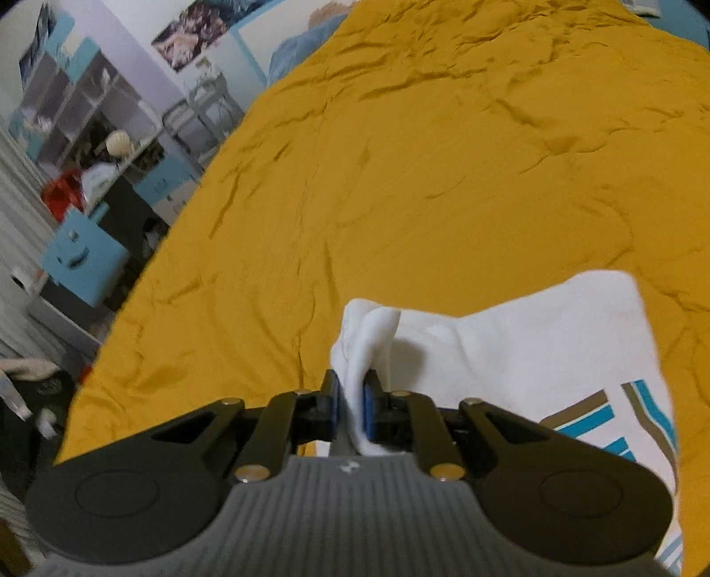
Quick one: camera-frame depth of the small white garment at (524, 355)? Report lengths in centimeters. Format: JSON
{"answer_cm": 21}
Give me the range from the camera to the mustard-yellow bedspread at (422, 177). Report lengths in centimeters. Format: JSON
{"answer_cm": 41}
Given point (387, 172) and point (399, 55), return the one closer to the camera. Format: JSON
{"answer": "point (387, 172)"}
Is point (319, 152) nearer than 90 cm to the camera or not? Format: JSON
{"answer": true}
